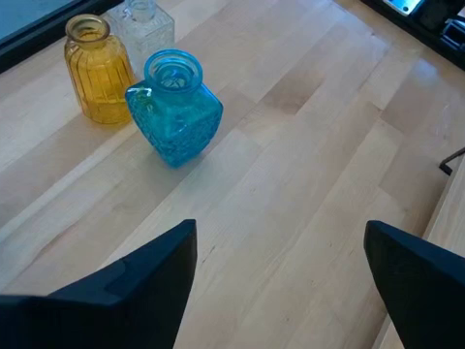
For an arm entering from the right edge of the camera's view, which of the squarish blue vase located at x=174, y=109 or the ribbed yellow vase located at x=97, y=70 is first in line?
The squarish blue vase.

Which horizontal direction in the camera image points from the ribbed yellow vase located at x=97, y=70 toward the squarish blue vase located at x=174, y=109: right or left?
Right.

